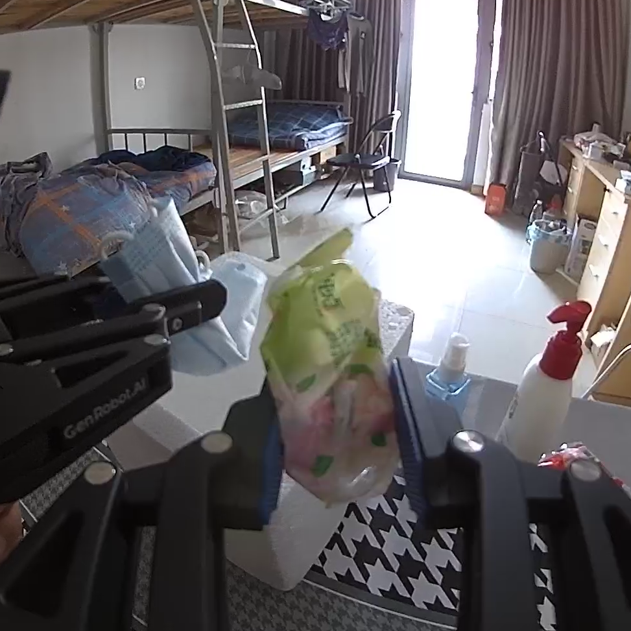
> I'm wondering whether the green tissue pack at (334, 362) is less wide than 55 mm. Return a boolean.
true
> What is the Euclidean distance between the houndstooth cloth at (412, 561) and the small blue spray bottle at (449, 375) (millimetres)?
approx 159 mm
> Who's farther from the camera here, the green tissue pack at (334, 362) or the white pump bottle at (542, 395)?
The white pump bottle sits farther back.
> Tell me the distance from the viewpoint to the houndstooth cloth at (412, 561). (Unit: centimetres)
Close to 24.4 cm.
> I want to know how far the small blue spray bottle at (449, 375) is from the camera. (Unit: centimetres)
Looks like 30.9 cm.
